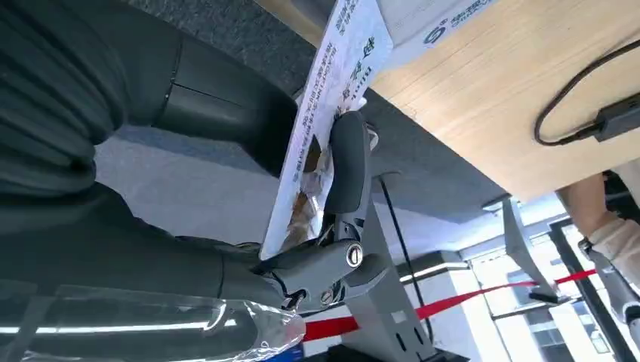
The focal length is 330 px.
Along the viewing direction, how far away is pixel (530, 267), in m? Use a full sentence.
As far as I can tell, pixel (530, 267) is 2.82 metres from the camera.
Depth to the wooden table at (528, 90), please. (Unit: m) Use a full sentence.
Looking through the camera, the wooden table at (528, 90) is about 0.24 metres away.
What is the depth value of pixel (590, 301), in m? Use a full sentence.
As far as I can tell, pixel (590, 301) is 3.82 metres from the camera.
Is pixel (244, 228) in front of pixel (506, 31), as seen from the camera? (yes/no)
No.
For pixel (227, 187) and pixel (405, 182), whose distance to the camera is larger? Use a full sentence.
Of the pair pixel (227, 187) and pixel (405, 182), the one farther out is pixel (405, 182).
